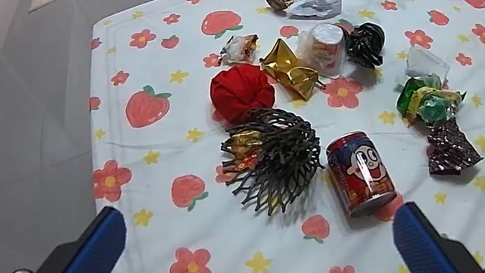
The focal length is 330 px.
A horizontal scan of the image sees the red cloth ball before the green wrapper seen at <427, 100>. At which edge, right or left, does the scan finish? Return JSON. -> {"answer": "right"}
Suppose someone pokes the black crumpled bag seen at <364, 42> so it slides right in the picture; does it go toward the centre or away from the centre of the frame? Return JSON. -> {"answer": "away from the centre"}
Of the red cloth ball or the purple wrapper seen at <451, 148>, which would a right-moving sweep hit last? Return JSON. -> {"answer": "the purple wrapper"}
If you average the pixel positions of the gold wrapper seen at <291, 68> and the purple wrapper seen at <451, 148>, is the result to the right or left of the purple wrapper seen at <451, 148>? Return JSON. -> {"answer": "left"}
